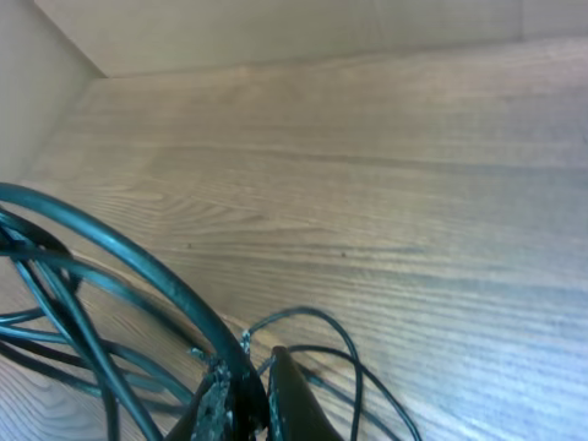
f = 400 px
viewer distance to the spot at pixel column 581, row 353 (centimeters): 28.3
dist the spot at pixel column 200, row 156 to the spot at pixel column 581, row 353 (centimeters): 47.9
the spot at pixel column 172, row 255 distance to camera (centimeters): 49.8
